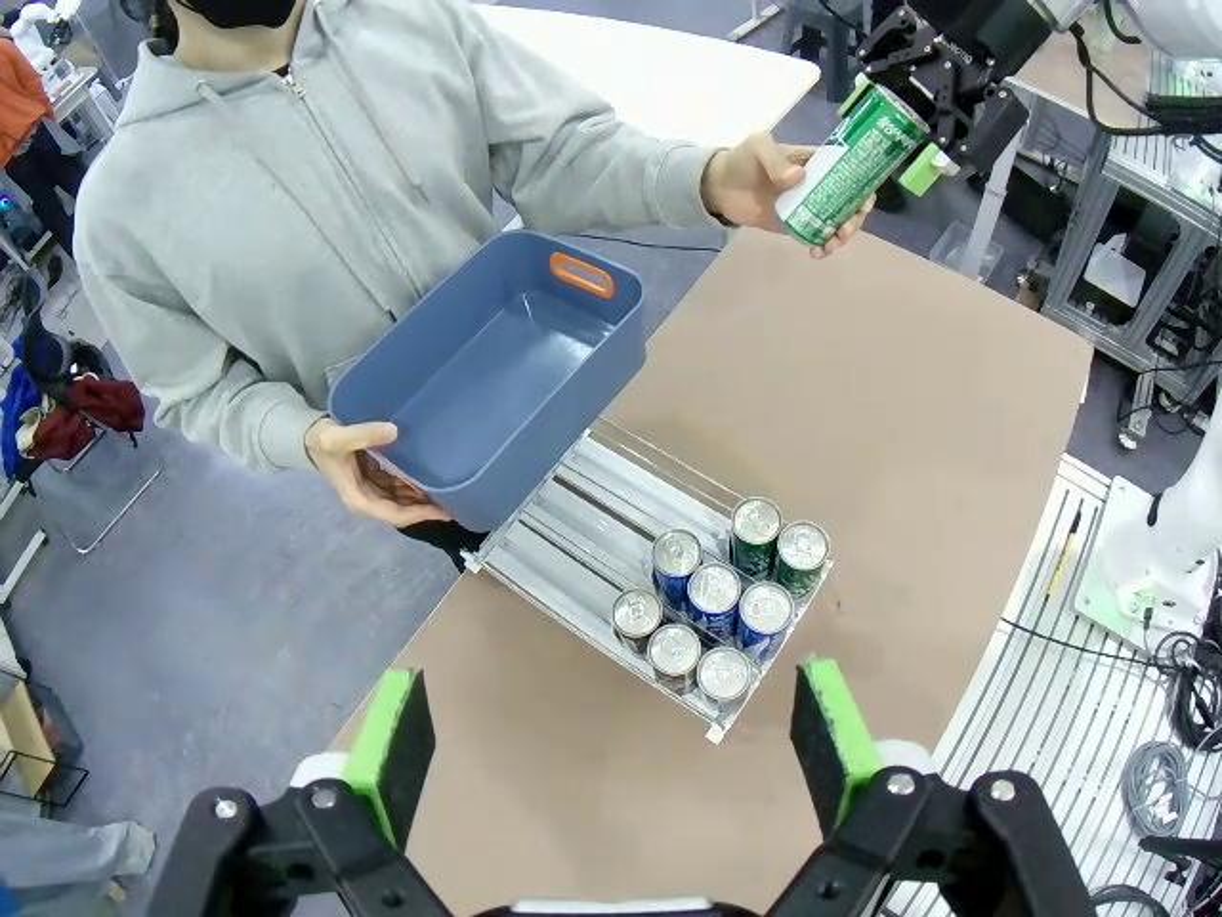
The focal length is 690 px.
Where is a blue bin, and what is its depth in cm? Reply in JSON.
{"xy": [506, 362], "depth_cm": 72.5}
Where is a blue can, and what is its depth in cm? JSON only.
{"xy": [676, 549], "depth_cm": 67.9}
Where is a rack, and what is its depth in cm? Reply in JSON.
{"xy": [575, 545], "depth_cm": 84.2}
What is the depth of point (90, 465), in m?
2.226
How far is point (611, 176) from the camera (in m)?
0.658
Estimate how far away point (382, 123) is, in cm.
57.7
